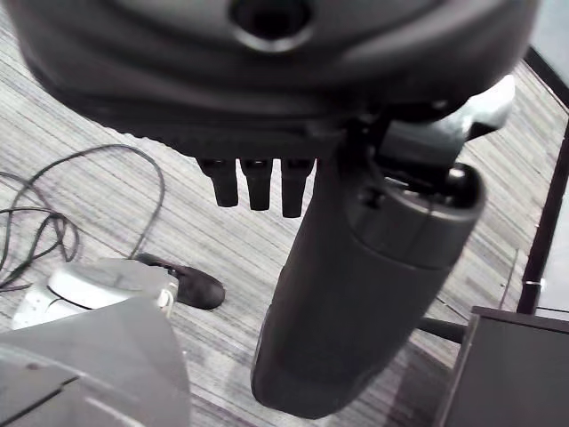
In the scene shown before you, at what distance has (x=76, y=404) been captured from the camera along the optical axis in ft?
0.332

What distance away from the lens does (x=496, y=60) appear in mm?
45

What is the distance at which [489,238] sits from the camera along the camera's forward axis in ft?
2.954

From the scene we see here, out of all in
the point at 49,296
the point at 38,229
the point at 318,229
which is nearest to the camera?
the point at 318,229

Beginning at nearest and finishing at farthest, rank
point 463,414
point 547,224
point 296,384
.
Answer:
point 296,384 → point 463,414 → point 547,224

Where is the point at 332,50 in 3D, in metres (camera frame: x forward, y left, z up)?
(0.043, -0.007, 0.027)

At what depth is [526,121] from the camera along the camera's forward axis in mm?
1020

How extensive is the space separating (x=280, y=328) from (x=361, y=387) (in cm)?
4.4

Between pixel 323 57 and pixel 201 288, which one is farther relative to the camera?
pixel 201 288

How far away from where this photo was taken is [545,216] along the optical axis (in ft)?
3.230

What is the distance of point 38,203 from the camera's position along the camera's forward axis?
0.529 metres

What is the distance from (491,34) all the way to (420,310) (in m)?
0.068

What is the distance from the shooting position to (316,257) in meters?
0.084

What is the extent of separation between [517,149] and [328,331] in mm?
1261

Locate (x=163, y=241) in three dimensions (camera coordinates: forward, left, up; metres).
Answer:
(0.594, 0.273, -0.043)

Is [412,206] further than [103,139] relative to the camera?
No

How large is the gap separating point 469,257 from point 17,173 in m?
1.186

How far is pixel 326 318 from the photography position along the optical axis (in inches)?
3.46

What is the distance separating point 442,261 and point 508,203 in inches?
45.16

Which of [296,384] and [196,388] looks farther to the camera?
[196,388]

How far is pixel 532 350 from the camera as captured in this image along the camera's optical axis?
38.2 cm

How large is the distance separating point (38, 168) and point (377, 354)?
0.703 meters

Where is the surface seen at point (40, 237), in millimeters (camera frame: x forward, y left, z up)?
(523, 481, -31)
